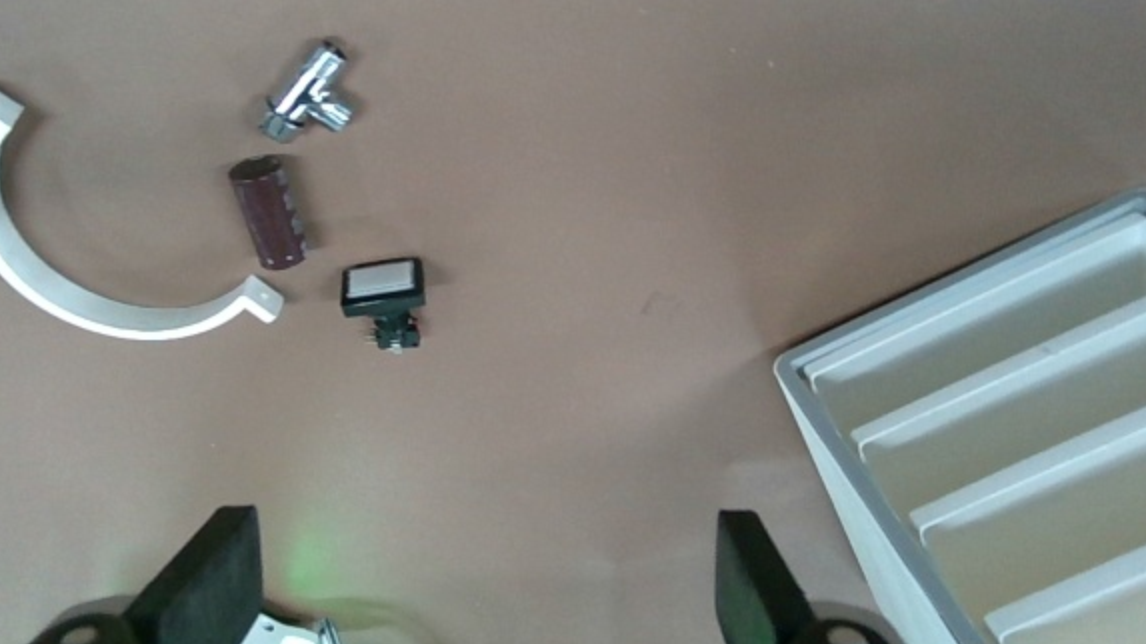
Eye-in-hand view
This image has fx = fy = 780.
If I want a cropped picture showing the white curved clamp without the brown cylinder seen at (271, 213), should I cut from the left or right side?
right
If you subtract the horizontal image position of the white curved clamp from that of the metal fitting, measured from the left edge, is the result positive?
yes
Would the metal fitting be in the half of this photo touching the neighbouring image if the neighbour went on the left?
yes
